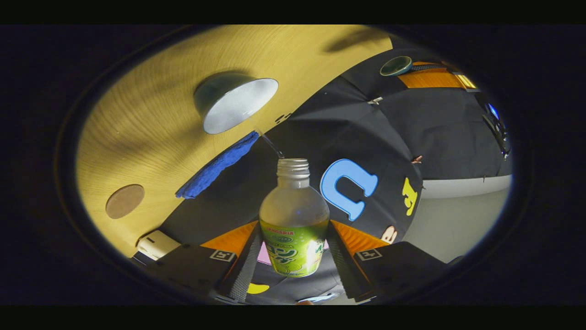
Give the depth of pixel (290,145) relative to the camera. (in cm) 62.8 centimeters
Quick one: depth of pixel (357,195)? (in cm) 58.6 centimeters
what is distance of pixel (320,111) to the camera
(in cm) 65.1 centimeters
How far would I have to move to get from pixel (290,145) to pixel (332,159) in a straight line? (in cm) 21.9 centimeters
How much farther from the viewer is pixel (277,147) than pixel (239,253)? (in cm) 53.2 centimeters
